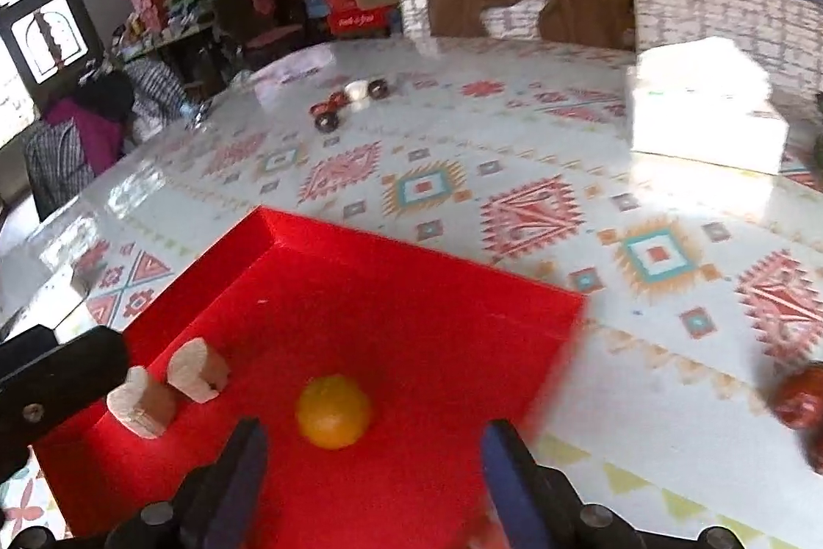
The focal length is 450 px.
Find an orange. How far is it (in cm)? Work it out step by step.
Location: (333, 412)
Opposite edges: (306, 385), (358, 438)
Span in the image = sqrt((358 - 306)^2 + (438 - 385)^2) = 74 px
Physical span ≈ 3.3 cm
Distance from the camera = focal length * physical span / span in the image = 450 * 3.3 / 74 = 20.1 cm
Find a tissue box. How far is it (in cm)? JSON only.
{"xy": [683, 124], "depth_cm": 27.1}
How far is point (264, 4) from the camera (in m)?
2.881
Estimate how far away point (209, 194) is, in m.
0.445
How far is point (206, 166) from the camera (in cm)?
50.7
